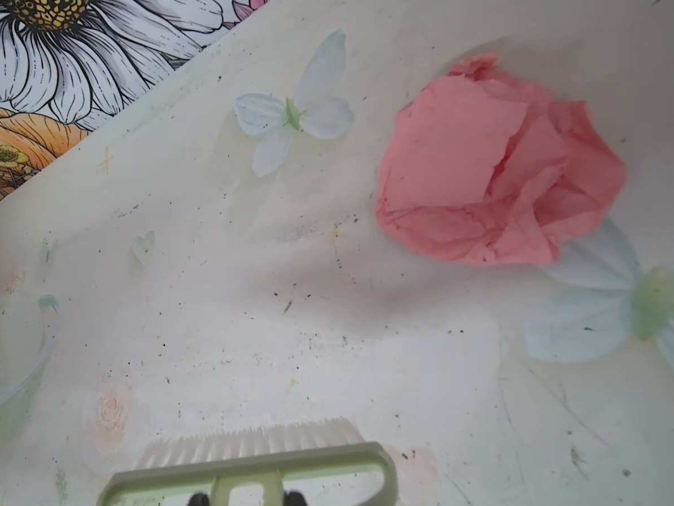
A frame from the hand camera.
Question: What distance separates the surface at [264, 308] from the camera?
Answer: The distance from the camera to the surface at [264, 308] is 0.283 metres.

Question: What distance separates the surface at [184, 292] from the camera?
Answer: The distance from the camera to the surface at [184, 292] is 0.317 metres.

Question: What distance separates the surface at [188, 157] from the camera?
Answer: The distance from the camera to the surface at [188, 157] is 0.354 metres.

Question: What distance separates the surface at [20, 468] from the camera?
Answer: The distance from the camera to the surface at [20, 468] is 0.360 metres.

